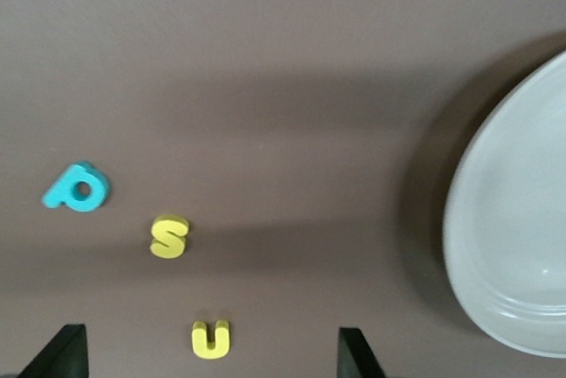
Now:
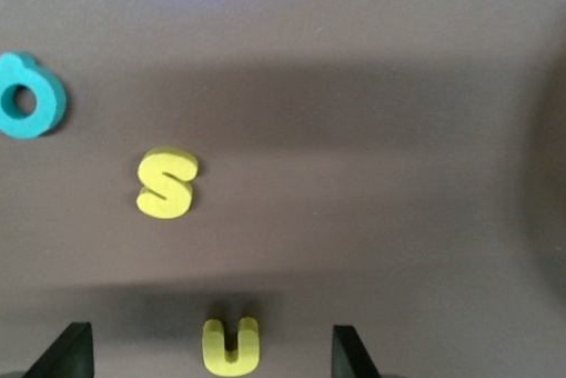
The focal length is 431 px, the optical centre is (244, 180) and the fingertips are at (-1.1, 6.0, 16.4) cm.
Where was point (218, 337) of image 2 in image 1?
[202, 333]
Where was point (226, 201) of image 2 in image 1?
[207, 246]
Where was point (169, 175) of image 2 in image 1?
[170, 232]
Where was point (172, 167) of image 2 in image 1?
[172, 228]
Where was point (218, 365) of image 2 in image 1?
[202, 351]
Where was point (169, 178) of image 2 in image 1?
[170, 234]
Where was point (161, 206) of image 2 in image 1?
[165, 250]
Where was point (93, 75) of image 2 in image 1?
[125, 172]
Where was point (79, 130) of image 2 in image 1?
[116, 205]
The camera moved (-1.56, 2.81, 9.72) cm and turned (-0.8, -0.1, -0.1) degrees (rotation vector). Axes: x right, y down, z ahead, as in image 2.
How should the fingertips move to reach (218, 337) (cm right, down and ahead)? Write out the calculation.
Match in image 1: (202, 333)
Lens distortion: small
With the camera's turn undone = (202, 333) rotated by (0.8, 0.1, 0.1) degrees = (203, 326)
Disparity in x = 203 - 218 = -15 px
Pixels from centre = 203 - 244 = -41 px
Depth = (focal length · move right - pixels from centre · move ahead) / disparity = (431 · (-1.56) - (-41) · 9.72) / (-15) = (-672.36 - (-398.52)) / (-15) = -273.84 / (-15) = 18.3 cm
Right of the camera = (x - centre x) · depth / focal length = (218 - 244) · 18.3 / 431 = -1.1 cm
Down from the camera = (y - centre y) · depth / focal length = (337 - 180) · 18.3 / 431 = 6.7 cm
Offset = (right, down, depth) - fingertips = (-1.1, 6.7, 18.3) - (-1.1, 6.0, 16.4) = (0.0, 0.7, 1.9) cm
Between the fingers? no
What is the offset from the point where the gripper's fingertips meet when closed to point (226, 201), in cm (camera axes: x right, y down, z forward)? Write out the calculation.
Match in image 1: (207, 246)
Lens distortion: small
With the camera's turn undone = (207, 246) rotated by (0.8, 0.1, 0.1) degrees = (208, 240)
Disparity in y = 240 - 201 = 39 px
Pixels from centre = 240 - 180 = 60 px
Depth = (focal length · move down - pixels from centre · move ahead) / disparity = (431 · 2.81 - 60 · 9.72) / 39 = (1211.11 - 583.2) / 39 = 627.91 / 39 = 16.1 cm
Right of the camera = (x - centre x) · depth / focal length = (226 - 244) · 16.1 / 431 = -0.7 cm
Down from the camera = (y - centre y) · depth / focal length = (201 - 180) · 16.1 / 431 = 0.8 cm
Offset = (right, down, depth) - fingertips = (-0.7, 0.8, 16.1) - (-1.1, 6.0, 16.4) = (0.4, -5.2, -0.3) cm
Between the fingers? no
